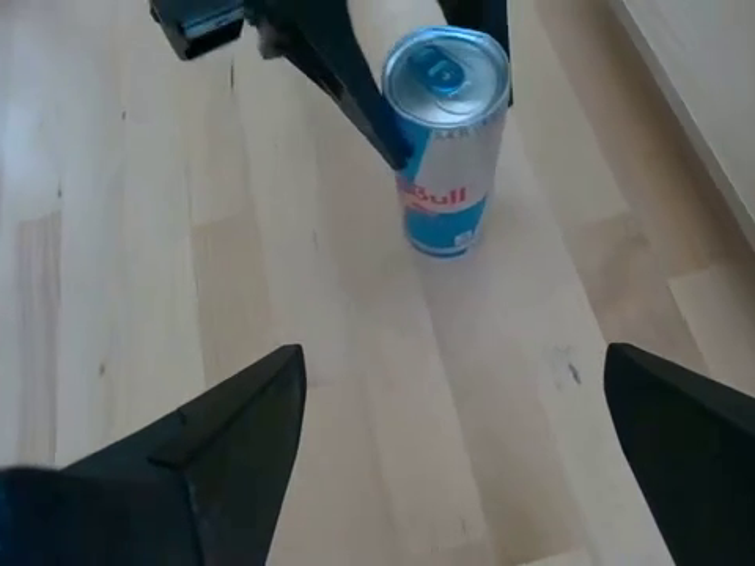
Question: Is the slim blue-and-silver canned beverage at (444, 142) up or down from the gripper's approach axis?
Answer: Up

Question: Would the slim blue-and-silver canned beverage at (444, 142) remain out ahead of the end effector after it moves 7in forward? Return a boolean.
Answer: False

